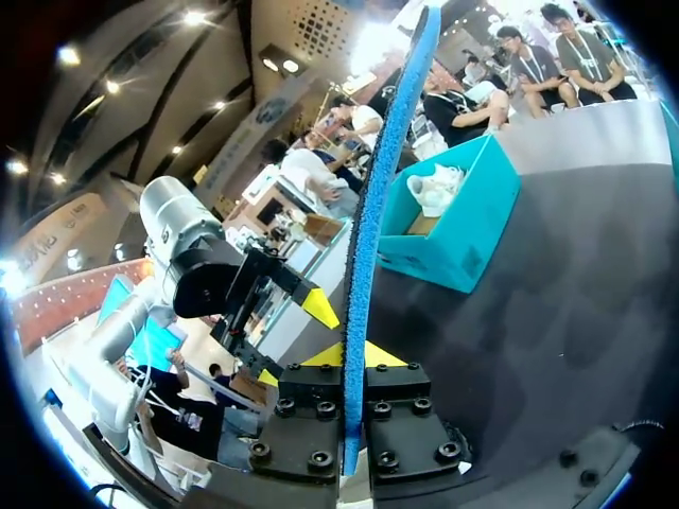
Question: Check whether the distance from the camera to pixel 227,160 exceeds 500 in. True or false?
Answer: False

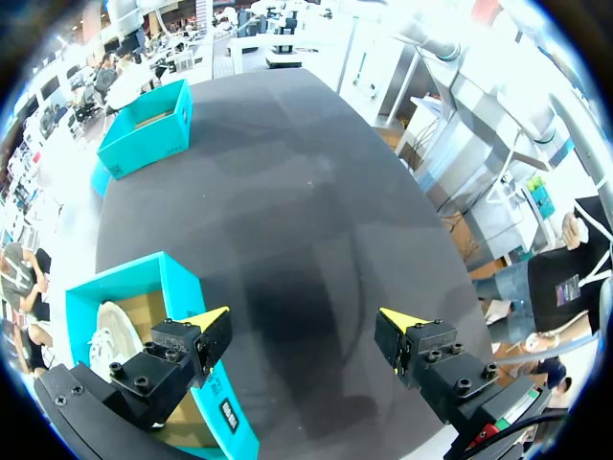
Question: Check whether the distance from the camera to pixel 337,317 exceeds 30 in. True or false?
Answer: False

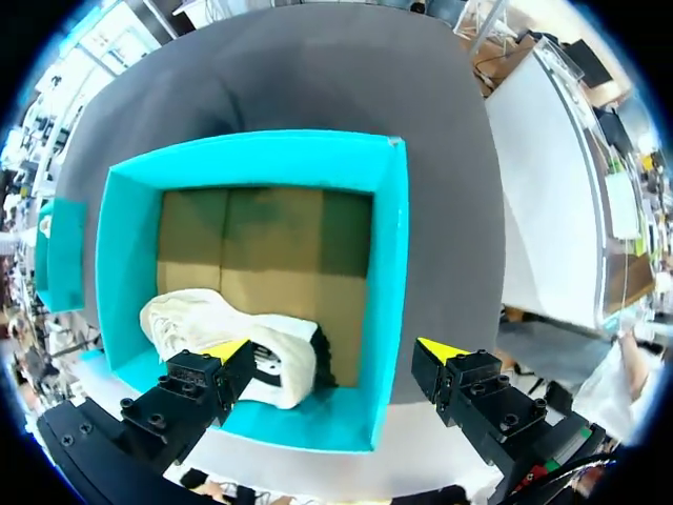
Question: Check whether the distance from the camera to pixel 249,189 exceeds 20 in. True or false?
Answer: False

